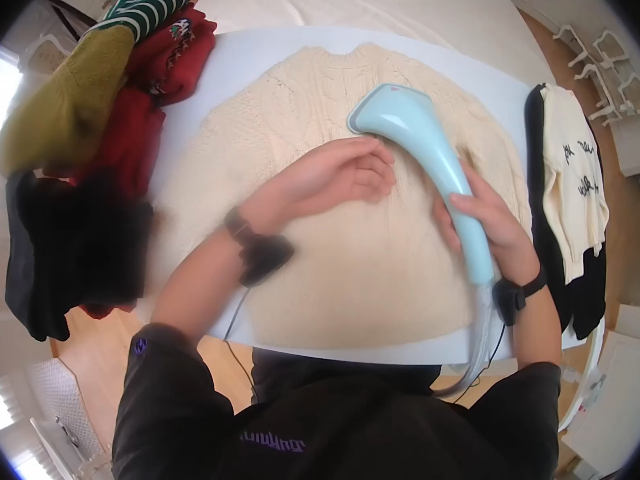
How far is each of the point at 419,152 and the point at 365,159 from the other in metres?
0.073

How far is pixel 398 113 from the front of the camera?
27.7cm

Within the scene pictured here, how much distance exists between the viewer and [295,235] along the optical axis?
0.323 metres

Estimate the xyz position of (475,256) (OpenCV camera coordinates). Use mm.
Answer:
(193, 20, 260)

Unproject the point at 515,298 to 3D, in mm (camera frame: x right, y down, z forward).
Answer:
(264, 77, 247)

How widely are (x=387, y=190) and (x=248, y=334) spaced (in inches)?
10.83

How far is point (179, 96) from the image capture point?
1.101 ft

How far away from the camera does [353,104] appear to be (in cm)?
33.3

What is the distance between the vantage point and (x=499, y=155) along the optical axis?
311 mm

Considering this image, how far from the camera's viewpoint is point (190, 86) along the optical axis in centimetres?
32.9

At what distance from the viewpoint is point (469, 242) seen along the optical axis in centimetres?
26.0

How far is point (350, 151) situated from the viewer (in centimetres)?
26.1

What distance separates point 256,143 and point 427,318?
1.142 feet

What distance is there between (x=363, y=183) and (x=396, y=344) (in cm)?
23.1

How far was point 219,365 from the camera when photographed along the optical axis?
3.299 feet

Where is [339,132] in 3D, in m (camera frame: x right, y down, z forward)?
(0.028, -0.154, 0.331)
